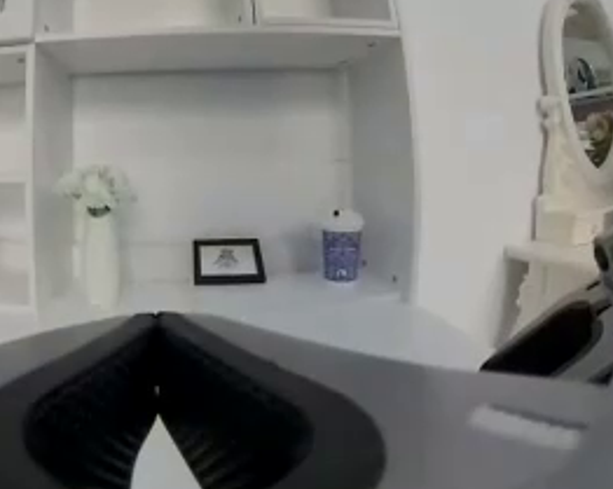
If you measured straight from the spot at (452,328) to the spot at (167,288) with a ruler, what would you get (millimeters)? ~530 millimetres
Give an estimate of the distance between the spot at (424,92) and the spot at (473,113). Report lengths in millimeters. ~178 millimetres
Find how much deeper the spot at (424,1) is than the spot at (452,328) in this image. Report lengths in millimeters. ~264 millimetres
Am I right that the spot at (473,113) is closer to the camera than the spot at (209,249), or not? no
